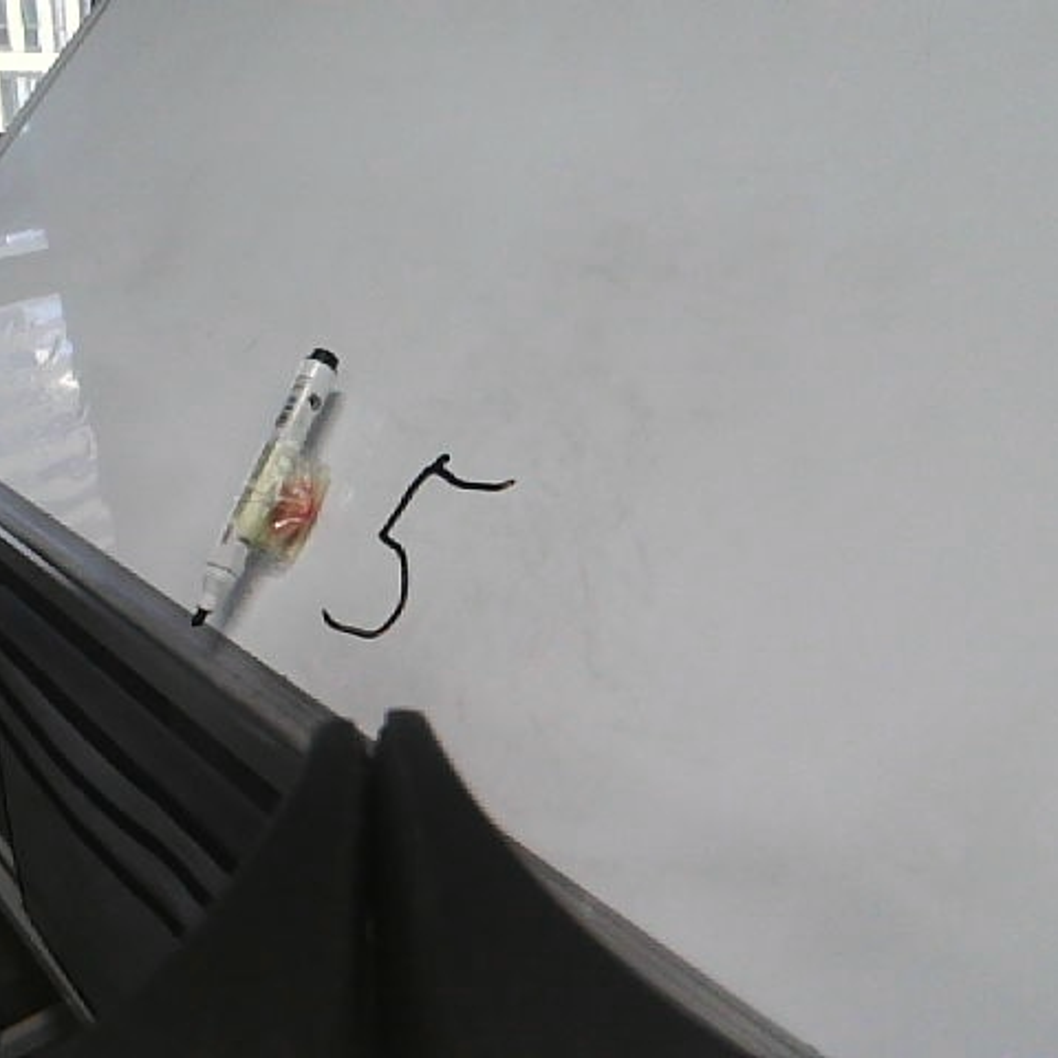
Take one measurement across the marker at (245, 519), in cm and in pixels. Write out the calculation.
Real size ≈ 13.5 cm
Edges: (194, 624), (329, 352)
Apparent size = √((329 - 194)² + (624 - 352)²) = 304 px
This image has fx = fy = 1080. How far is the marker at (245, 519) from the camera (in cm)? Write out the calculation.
Depth = focal length · real size / apparent size = 1080 · 13.5 / 304 = 48.0 cm
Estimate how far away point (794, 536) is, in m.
0.33
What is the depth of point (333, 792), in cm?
9.4
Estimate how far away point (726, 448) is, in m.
0.36
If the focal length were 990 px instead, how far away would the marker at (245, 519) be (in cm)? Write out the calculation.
Depth = focal length · real size / apparent size = 990 · 13.5 / 304 = 44.0 cm
